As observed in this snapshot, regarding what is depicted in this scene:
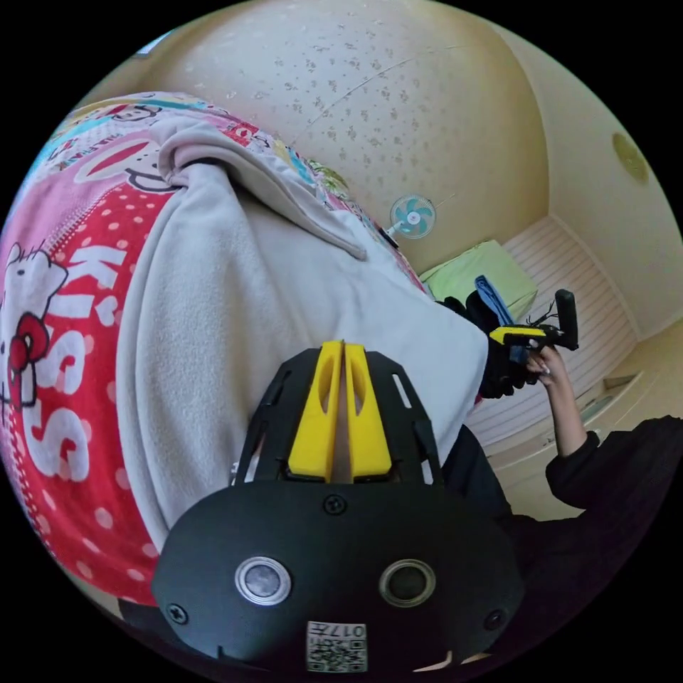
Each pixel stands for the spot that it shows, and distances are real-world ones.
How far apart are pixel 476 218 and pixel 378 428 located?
7.680ft

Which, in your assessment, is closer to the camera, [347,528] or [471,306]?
[347,528]

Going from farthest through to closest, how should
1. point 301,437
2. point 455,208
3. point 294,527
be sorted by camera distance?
point 455,208, point 301,437, point 294,527

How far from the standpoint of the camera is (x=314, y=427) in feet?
0.243

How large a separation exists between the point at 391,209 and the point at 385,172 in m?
0.287

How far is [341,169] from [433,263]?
54.43 inches

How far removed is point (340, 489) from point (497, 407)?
7.882 feet

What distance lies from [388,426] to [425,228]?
62.08 inches

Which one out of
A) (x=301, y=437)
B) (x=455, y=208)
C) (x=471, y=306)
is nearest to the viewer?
(x=301, y=437)

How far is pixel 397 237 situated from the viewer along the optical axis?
135.6cm

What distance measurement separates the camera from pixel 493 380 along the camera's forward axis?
1.358ft

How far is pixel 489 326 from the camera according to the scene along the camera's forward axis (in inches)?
16.71

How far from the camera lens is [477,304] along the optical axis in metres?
0.450

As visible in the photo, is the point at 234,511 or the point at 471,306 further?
the point at 471,306

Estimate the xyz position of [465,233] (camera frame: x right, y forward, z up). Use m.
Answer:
(1.256, 1.645, 1.186)

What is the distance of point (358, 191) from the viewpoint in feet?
3.833

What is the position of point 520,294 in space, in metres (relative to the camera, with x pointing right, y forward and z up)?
(1.784, 1.515, 0.545)

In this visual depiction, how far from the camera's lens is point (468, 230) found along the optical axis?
63.52 inches

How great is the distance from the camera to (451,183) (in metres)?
1.162

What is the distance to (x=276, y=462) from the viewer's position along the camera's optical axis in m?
0.062

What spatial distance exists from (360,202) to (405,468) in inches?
64.06

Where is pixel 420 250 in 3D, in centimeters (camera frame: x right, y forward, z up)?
(76.0, 176.3, 96.8)

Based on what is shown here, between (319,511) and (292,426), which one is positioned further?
(292,426)
